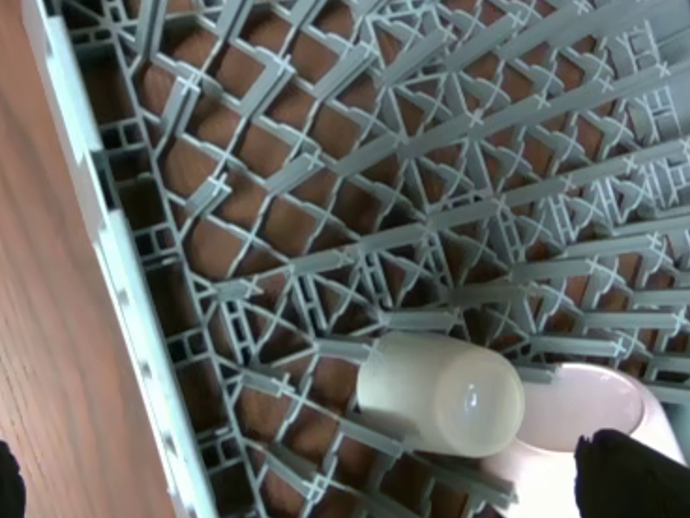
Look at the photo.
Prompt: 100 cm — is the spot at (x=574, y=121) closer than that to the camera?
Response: Yes

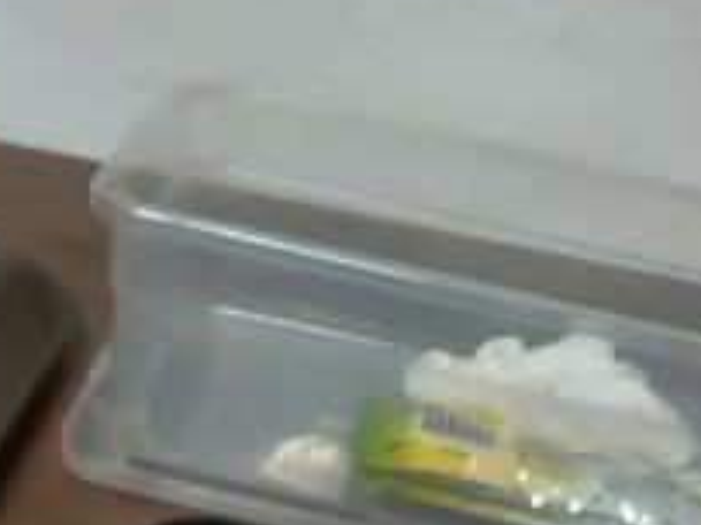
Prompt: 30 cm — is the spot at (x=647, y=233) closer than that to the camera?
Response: No

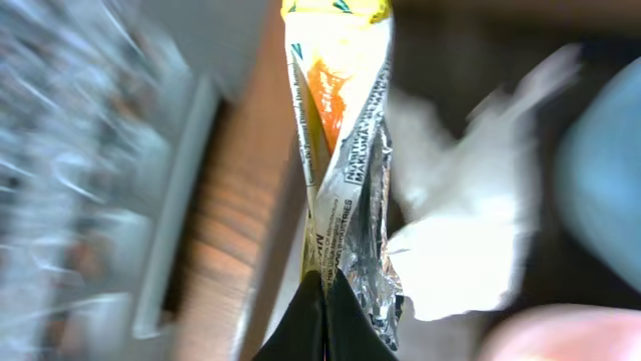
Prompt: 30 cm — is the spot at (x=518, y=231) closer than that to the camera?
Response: Yes

